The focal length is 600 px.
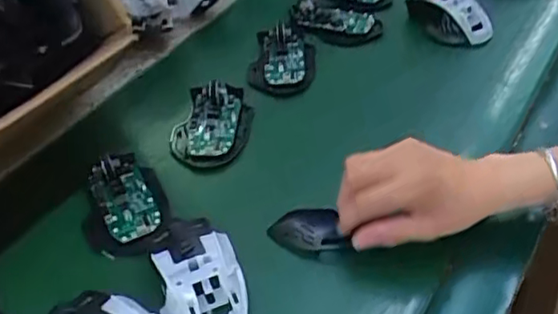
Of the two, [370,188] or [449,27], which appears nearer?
[370,188]

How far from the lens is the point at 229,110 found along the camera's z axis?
0.64m

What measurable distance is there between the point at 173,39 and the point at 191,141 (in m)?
0.29

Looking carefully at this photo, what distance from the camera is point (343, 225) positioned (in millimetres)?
473

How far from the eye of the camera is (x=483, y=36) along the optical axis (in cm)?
71.4

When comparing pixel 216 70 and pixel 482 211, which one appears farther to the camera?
pixel 216 70

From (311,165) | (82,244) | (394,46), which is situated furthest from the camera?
(394,46)

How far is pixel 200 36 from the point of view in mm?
788

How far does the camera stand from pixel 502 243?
46.8cm

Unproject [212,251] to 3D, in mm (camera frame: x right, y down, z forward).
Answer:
(-50, 72, 456)

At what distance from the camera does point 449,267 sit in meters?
0.47

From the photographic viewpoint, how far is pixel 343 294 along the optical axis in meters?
0.46

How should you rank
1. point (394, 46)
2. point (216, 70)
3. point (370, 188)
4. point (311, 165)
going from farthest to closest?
point (216, 70) > point (394, 46) > point (311, 165) > point (370, 188)

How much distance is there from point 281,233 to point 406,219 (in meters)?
0.10

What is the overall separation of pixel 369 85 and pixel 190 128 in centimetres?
22.1

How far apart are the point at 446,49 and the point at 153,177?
0.40m

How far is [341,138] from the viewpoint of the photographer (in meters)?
0.68

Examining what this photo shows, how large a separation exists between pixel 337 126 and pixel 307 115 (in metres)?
0.04

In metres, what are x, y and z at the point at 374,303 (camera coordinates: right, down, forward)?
(0.073, 0.111, 0.454)

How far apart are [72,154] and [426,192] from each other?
1.701ft

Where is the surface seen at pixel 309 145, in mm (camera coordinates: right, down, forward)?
(34, -13, 653)

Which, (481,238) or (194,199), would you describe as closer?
(481,238)

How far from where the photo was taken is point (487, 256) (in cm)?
46.7
